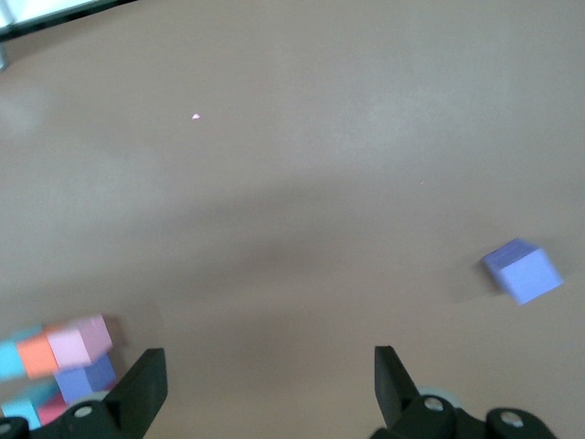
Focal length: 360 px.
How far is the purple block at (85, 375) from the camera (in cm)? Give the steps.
Actual span ≈ 4.6 cm
Endpoints: (82, 367), (91, 392)
Span in pixels = √((91 - 82)² + (392 - 367)²) = 27 px
Distance from the camera = focal length · actual span / span in pixels = 360 · 4.6 / 27 = 61.3 cm
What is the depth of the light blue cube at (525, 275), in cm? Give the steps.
Actual span ≈ 8.1 cm
Endpoints: (506, 244), (538, 296)
Span in pixels = √((538 - 506)² + (296 - 244)²) = 61 px
Distance from the camera = focal length · actual span / span in pixels = 360 · 8.1 / 61 = 47.8 cm
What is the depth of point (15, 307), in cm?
64.8
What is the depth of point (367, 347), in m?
0.579
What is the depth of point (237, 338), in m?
0.604
